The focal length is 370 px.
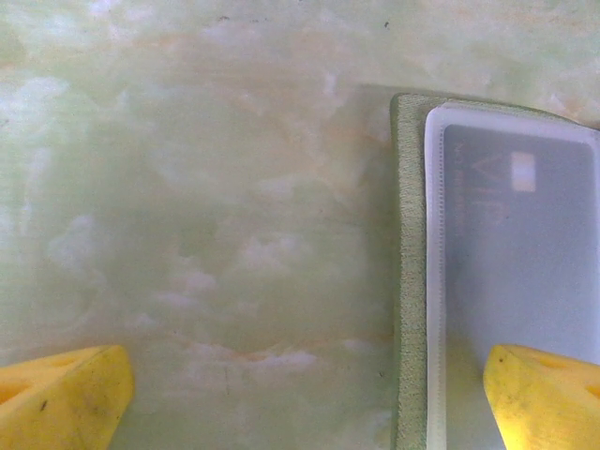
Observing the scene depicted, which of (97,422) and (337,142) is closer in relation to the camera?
(97,422)

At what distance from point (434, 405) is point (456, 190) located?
59 mm

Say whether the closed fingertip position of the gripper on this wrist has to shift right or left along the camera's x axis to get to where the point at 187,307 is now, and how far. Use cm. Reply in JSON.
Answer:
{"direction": "left", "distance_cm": 3.1}

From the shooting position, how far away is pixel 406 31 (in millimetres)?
119

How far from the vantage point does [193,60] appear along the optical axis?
10.5 centimetres

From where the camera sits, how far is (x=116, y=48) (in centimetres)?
10.1

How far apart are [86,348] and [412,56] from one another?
0.13 m

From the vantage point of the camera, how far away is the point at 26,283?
0.302 feet

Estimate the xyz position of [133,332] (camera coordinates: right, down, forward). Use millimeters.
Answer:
(-43, 28, 96)

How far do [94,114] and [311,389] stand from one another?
96mm

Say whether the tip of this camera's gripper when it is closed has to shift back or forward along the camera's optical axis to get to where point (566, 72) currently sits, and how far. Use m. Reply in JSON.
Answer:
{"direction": "forward", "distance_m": 0.034}

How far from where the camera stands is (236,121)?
0.347ft

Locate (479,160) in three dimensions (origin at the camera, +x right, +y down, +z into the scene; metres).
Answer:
(0.051, -0.018, 0.103)

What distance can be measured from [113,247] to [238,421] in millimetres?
57

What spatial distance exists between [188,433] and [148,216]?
0.192 feet

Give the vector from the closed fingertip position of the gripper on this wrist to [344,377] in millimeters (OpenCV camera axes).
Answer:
(12, 14, 10)

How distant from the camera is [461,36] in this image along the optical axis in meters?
0.12

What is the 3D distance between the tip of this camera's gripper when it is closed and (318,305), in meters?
0.01

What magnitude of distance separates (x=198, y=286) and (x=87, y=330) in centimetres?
2.9

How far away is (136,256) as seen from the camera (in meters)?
0.10

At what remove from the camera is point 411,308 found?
102mm

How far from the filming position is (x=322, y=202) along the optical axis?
10.8 centimetres

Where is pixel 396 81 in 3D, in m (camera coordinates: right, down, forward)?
(0.031, -0.046, 0.117)
